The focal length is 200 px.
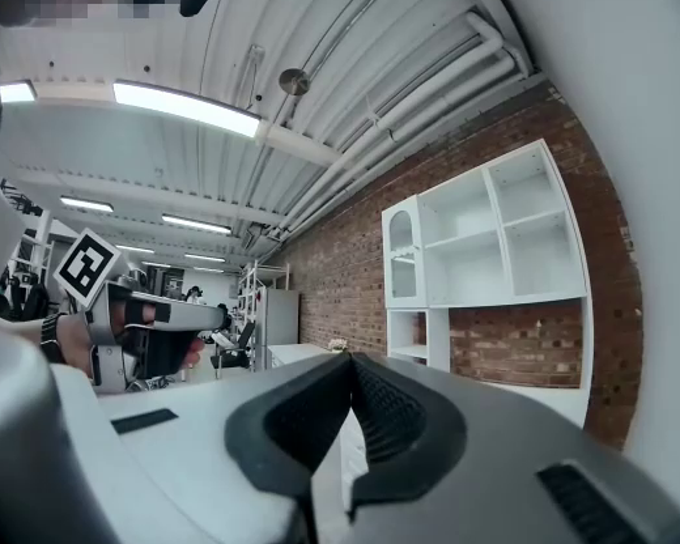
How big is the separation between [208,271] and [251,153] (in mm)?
3774

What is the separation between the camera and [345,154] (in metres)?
1.471

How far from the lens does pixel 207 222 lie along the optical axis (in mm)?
2926

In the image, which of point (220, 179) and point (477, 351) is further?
point (220, 179)

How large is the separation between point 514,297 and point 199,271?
5.681m

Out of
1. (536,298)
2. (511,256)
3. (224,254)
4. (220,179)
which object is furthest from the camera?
(224,254)

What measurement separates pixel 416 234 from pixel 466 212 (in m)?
0.340

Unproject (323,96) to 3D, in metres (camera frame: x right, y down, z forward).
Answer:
(-0.158, -1.378, 1.210)

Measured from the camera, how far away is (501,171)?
2.175ft

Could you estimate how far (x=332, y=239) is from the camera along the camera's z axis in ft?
7.830

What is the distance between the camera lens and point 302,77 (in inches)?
31.29

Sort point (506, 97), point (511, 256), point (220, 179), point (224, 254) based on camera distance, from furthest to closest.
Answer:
point (224, 254) > point (220, 179) > point (506, 97) > point (511, 256)

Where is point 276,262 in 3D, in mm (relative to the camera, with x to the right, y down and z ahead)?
(-1499, -220, 4549)

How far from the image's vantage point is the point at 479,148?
92.3 cm

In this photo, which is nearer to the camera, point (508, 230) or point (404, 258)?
point (508, 230)

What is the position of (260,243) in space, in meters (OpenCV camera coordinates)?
(-1.748, -0.601, 4.170)

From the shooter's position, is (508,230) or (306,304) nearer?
(508,230)

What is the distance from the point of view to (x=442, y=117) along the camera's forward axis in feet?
3.244

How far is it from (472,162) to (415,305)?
38.37 inches

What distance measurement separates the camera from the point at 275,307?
2.764 meters

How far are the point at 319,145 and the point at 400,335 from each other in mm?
1808

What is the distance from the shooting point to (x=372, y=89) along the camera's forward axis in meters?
1.150

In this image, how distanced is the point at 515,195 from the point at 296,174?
2.304m
